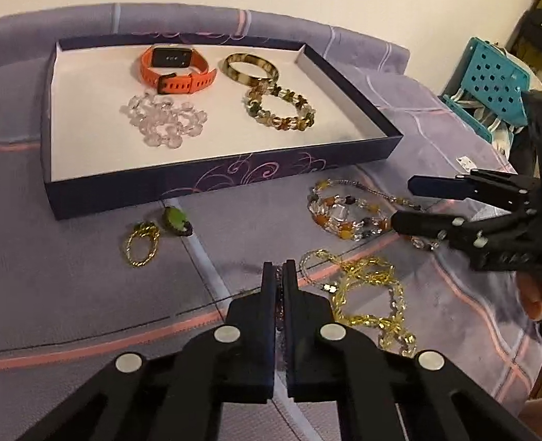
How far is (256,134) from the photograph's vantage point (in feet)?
0.835

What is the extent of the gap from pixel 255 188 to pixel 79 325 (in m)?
0.144

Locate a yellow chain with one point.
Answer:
[371,301]

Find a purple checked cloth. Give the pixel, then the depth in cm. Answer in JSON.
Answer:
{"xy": [16, 271], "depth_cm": 12.5}

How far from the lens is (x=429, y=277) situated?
0.714 ft

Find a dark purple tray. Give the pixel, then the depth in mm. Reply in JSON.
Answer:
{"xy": [222, 180], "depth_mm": 200}

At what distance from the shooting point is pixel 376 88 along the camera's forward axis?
415mm

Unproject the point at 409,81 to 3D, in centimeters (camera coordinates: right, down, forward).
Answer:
(25.4, -24.9, 50.0)

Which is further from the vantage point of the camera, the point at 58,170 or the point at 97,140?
the point at 97,140

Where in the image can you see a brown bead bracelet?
(281, 108)

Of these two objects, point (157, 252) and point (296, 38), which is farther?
point (296, 38)

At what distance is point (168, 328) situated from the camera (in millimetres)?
143

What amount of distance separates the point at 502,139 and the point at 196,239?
98.9 centimetres

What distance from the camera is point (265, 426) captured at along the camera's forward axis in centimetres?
12.7

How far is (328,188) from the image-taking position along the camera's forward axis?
0.799ft

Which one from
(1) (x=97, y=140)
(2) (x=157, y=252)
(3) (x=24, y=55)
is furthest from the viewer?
(3) (x=24, y=55)

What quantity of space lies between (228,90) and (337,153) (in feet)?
0.409

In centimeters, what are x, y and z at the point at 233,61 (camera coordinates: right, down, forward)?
(-4.3, -17.6, 32.0)

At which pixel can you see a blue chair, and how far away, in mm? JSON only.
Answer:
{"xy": [492, 85], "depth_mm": 691}

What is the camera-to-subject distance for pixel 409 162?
31.3cm

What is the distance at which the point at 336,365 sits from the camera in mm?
73

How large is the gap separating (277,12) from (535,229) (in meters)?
0.423

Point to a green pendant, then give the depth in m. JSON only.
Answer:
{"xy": [176, 220], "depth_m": 0.172}
